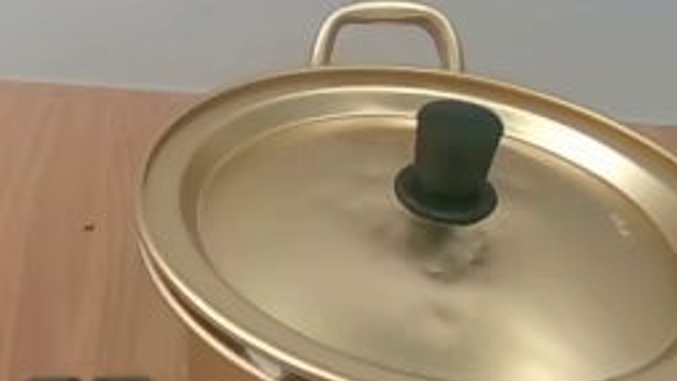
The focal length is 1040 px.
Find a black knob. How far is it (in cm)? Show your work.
Location: (443, 187)
Edge pixels: (444, 221), (453, 101)
Apparent size = √((453 − 444)² + (221 − 101)²) = 120 px
True size ≈ 3.3 cm
Distance from the camera = focal length × true size ÷ apparent size = 1040 × 3.3 ÷ 120 = 28.6 cm
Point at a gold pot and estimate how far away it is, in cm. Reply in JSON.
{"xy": [454, 294], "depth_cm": 26.1}
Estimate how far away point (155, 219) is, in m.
0.278
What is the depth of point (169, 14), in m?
0.475
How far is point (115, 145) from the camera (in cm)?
45.1
